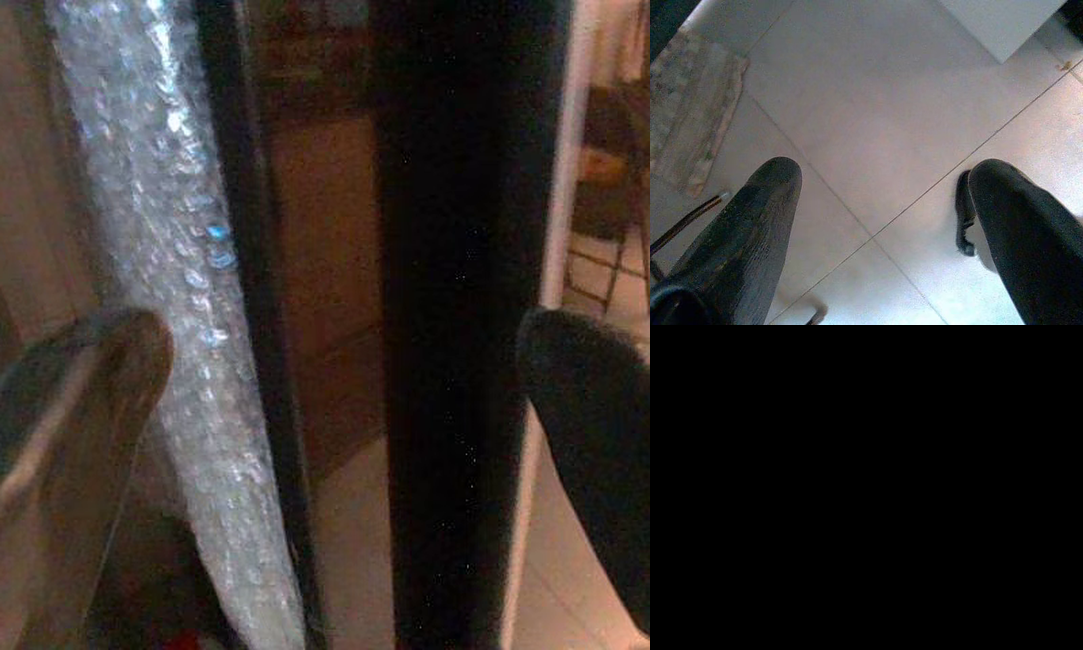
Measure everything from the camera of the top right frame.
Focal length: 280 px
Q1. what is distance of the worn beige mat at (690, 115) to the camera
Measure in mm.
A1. Looks like 705 mm.

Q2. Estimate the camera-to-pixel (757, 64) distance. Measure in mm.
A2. 696 mm.

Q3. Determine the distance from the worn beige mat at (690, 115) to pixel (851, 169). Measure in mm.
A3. 443 mm

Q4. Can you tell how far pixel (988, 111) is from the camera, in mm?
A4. About 587 mm.

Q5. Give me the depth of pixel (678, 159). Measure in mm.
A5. Roughly 712 mm.

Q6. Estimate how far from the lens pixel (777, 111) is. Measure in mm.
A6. 681 mm or so.

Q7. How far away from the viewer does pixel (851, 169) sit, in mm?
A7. Depth: 645 mm.

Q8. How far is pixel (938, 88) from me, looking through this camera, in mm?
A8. Depth: 606 mm.

